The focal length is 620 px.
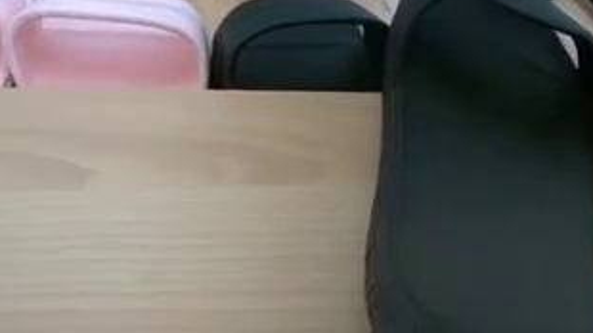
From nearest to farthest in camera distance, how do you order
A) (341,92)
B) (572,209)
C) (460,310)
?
1. (460,310)
2. (572,209)
3. (341,92)

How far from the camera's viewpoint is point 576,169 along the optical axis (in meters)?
0.239

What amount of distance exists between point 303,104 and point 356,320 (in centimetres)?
12.7

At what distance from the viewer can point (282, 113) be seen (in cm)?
30.4

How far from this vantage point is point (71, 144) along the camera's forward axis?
276 mm

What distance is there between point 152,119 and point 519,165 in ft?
0.532

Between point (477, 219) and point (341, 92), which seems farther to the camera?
point (341, 92)

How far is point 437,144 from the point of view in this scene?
0.731 ft

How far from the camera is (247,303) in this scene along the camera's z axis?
22.0 centimetres

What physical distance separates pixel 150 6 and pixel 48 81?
0.067m

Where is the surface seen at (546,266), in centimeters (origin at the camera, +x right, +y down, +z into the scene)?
(8.4, 3.4, 20.1)

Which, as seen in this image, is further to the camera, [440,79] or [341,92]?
[341,92]

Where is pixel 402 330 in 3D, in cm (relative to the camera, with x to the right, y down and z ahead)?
(1.6, 2.5, 9.4)

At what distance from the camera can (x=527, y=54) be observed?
25.8 cm

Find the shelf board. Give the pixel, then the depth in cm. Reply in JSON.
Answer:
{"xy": [41, 261], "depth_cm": 22.9}

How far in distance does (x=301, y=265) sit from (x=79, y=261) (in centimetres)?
7.9

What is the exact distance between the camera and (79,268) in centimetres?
22.7

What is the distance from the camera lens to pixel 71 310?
0.213 m
